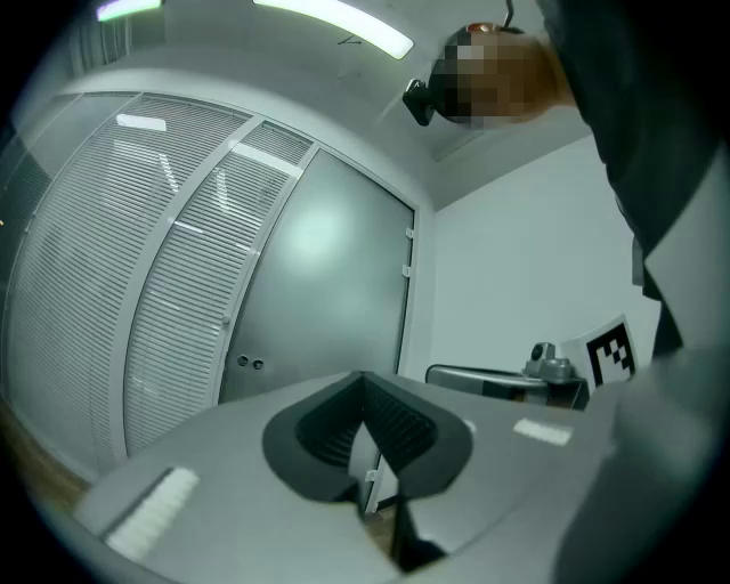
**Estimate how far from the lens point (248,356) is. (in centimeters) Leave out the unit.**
59.0

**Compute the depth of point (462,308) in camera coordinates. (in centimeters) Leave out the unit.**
97.8

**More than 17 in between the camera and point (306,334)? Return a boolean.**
True

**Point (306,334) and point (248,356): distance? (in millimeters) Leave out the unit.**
264

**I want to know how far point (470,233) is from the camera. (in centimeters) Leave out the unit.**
112.1

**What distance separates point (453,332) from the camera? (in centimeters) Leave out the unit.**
96.7

